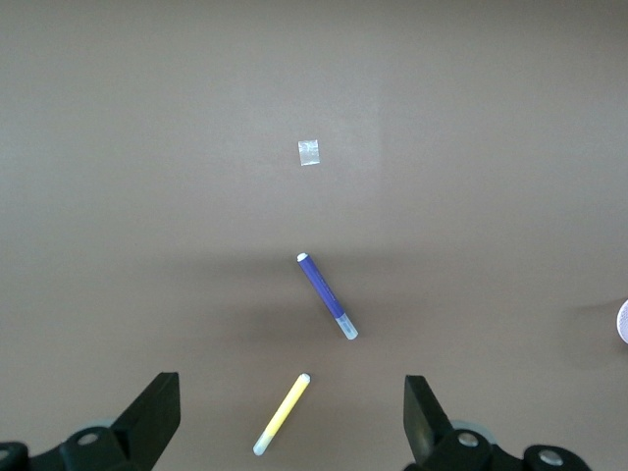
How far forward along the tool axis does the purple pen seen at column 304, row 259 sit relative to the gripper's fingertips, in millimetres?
331 millimetres ahead.
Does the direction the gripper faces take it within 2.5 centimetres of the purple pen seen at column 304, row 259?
yes
